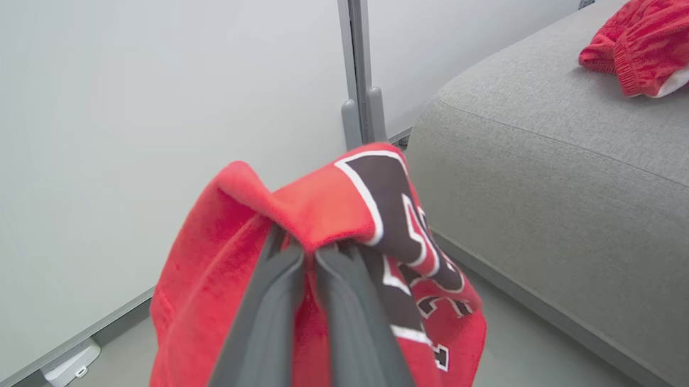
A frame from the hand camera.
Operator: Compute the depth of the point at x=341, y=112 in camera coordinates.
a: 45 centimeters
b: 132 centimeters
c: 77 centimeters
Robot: c
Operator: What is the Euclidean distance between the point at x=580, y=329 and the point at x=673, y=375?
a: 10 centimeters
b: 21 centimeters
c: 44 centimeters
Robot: a
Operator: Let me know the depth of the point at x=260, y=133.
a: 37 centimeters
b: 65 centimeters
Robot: b
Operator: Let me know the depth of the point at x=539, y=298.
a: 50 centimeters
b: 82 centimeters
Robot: a
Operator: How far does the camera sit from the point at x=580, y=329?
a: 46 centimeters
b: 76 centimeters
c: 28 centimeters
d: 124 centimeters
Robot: a
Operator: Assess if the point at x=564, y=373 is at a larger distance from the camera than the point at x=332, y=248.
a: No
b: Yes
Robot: b
